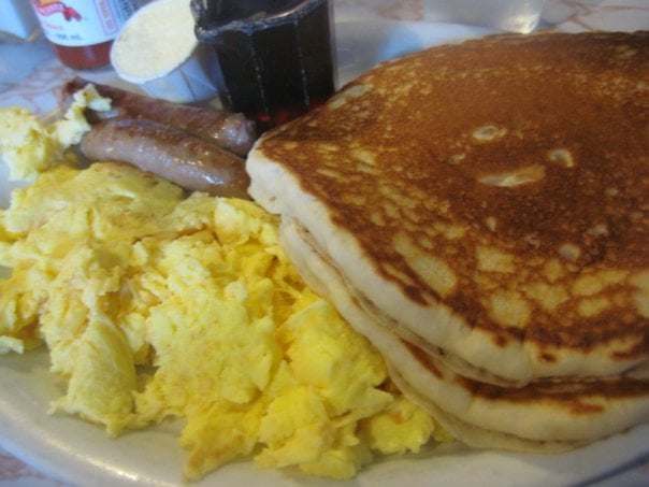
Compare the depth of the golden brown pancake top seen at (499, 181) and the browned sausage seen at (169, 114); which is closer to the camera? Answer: Pretty sure it's the golden brown pancake top.
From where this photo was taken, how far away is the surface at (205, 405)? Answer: It's 29.6 cm away.
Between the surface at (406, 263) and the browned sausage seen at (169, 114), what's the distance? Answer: Close to 14.7 cm.
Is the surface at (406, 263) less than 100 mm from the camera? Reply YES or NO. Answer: NO
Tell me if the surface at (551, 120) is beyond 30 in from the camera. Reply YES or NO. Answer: NO
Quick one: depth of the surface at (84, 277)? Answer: I'd say 31.6 cm.
